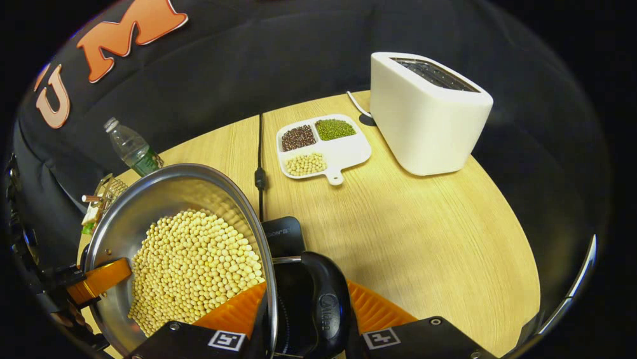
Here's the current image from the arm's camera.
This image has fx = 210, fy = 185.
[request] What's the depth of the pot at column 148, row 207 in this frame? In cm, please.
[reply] 17.4
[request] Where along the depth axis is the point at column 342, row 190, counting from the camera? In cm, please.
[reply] 28.2
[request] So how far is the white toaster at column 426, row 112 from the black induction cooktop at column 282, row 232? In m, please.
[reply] 0.215
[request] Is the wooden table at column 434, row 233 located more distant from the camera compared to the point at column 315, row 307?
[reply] yes
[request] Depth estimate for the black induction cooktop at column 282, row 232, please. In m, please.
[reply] 0.206
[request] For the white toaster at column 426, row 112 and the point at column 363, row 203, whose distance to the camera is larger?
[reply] point at column 363, row 203
